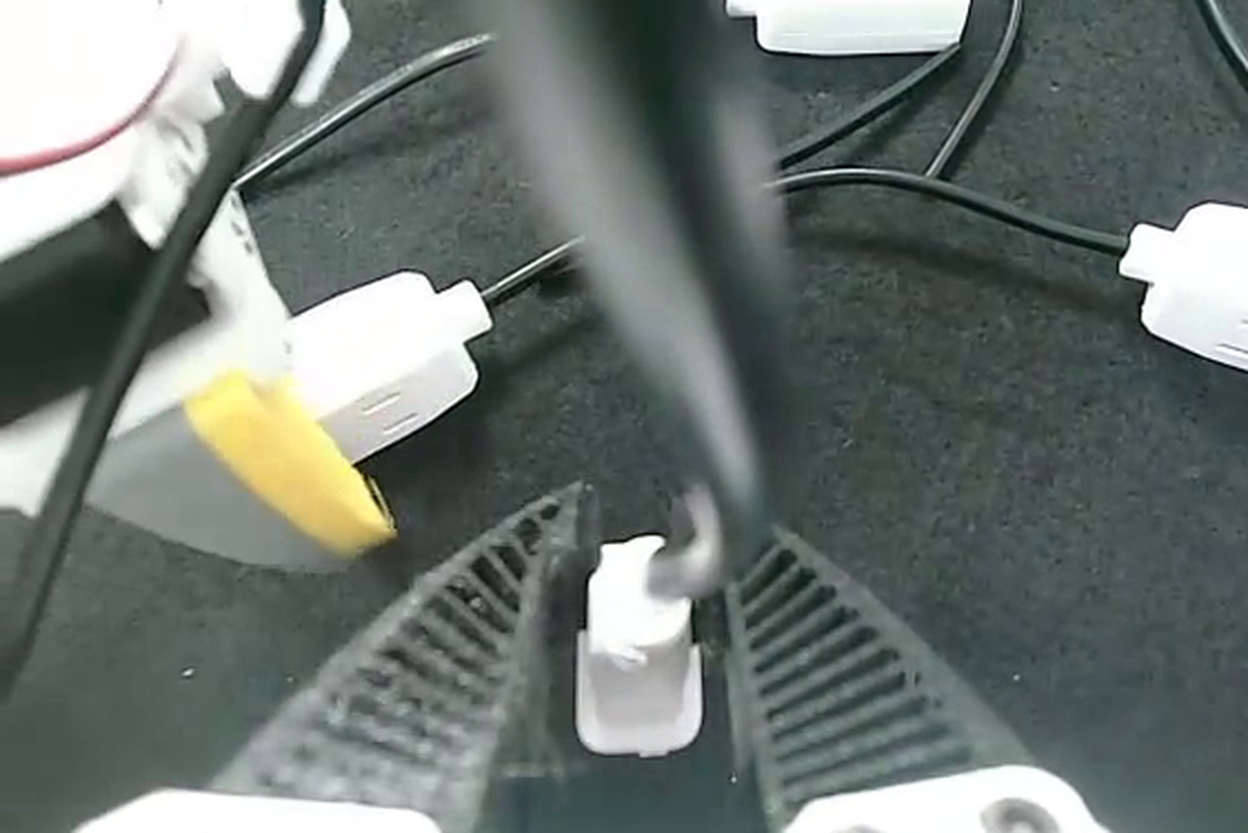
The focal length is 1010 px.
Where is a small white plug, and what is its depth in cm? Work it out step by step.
Pixel: (383, 363)
Edges: (360, 287), (427, 422)
Size in pixels = √((427 − 360)² + (422 − 287)²) = 151 px
Actual size ≈ 2.8 cm
Depth = focal length × actual size / size in pixels = 1010 × 2.8 / 151 = 18.7 cm
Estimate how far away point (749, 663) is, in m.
0.096
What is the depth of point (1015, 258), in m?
0.211
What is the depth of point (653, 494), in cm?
19.5
